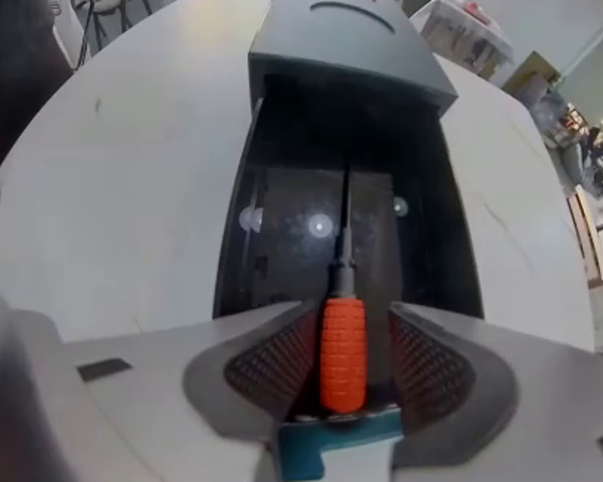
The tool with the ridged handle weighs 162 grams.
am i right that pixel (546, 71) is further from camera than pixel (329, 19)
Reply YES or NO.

YES.

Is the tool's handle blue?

No, the handle is red-orange.

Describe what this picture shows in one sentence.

A gripper with two textured fingers is positioned around the red-orange handle of a thin-shafted tool lying in an open dark box on a white table.

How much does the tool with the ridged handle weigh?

162 grams

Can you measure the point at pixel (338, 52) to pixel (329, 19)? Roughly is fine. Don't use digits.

Six centimetres.

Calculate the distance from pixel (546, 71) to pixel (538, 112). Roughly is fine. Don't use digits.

Sixty-five centimetres.

